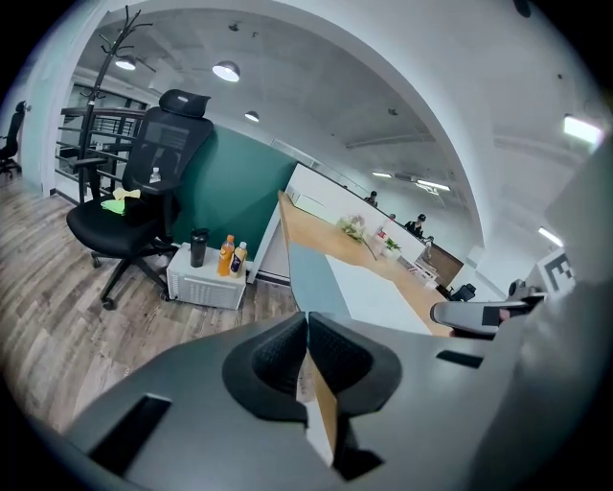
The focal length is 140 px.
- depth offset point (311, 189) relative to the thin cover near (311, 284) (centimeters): 72
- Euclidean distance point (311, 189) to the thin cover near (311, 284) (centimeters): 82
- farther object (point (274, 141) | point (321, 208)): point (274, 141)
